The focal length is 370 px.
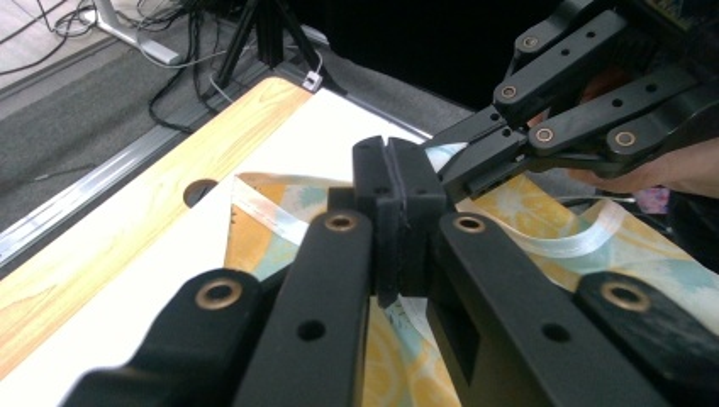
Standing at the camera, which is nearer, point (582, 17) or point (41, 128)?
point (582, 17)

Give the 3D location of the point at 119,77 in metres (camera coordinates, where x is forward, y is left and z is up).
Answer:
(1.414, 0.930, 0.490)

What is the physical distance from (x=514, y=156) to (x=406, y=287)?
3.59 inches

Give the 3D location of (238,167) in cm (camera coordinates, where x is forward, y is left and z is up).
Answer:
(48.1, 15.9, 4.8)

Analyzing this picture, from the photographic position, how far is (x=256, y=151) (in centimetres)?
49.7

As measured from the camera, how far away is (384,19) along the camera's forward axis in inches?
49.93

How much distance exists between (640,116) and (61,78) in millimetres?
1783

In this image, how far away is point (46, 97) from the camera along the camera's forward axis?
1.305 m

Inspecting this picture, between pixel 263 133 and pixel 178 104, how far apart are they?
1036 mm

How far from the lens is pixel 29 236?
1.016 m

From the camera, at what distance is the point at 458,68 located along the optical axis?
128.2 centimetres

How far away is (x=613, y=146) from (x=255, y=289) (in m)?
0.138

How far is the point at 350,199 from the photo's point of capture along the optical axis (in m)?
0.099

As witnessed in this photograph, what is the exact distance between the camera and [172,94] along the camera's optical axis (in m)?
1.405

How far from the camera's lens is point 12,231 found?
1016 millimetres

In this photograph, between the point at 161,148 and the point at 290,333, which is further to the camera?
the point at 161,148

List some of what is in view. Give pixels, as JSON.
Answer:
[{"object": "cloth", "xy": [541, 221]}]

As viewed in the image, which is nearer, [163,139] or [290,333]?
[290,333]
